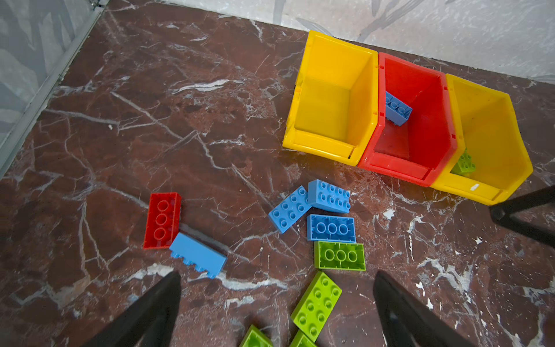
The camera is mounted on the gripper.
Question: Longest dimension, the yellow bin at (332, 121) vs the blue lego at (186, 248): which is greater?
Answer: the yellow bin

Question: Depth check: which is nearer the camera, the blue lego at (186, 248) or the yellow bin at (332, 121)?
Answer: the blue lego

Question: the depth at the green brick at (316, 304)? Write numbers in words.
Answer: twenty-four centimetres

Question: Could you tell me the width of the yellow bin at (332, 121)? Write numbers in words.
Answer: twelve centimetres

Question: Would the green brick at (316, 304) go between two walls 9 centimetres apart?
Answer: yes

